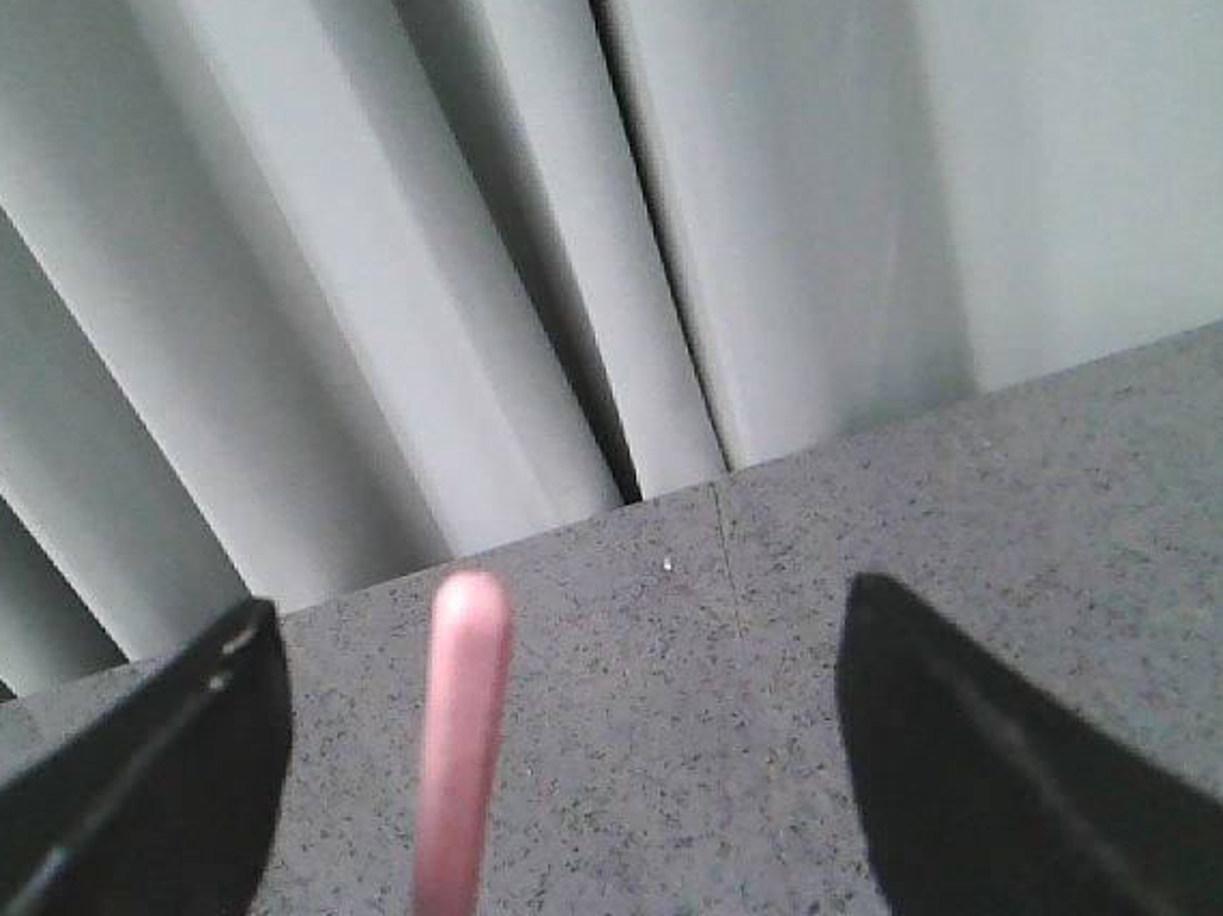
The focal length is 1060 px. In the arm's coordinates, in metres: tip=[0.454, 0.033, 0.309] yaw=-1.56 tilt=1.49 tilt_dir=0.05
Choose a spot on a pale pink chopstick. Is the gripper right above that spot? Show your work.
Pale pink chopstick: at (471, 624)
Spot straight below the gripper: below the picture
Gap right in the picture ≈ -0.002 m
Gap up in the picture ≈ -0.013 m, ignoring height (the point only appears above the landing spot because of the viewpoint)
Picture right, in the arm's axes = (cos(yaw), sin(yaw)) = (cos(-1.56), sin(-1.56)) = (0.011, -1.000)
Picture up, in the arm's axes = (-sin(yaw), cos(yaw)) = (1.000, 0.011)
Move = gap right × picture right + gap up × picture up = -0.002 × (0.011, -1.000) + (-0.013) × (1.000, 0.011) = (-0.013, 0.002) m
Target = tip + move = (0.454, 0.033) + (-0.013, 0.002) = (0.441, 0.035) m
Distance to move = √((-0.013)² + 0.002²) = 0.013 m
Lined up (within 0.02 m)? 0.013 < 0.02, so yes
